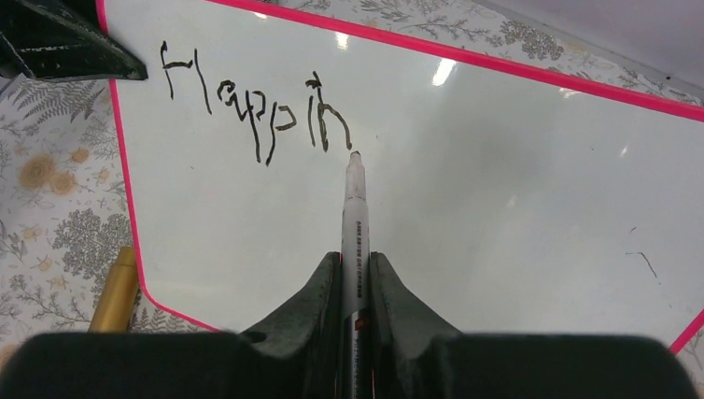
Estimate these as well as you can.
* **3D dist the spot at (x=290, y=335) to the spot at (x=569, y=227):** 8.3 in
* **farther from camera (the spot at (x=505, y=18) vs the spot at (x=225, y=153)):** The spot at (x=505, y=18)
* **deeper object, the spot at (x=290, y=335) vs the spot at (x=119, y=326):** The spot at (x=119, y=326)
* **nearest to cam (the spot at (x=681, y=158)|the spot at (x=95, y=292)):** The spot at (x=681, y=158)
